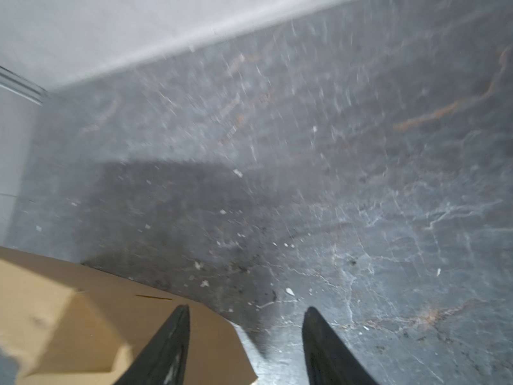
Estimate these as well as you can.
> If the robot shifts sideways to the camera's left, does it go toward or away from the cardboard seen at <23, 290>?
Toward.
> Which side of centre would the marble seen at <335, 158> appear on in a copy of this photo wrongly mirrored left-to-right twice, left or right?
Right.
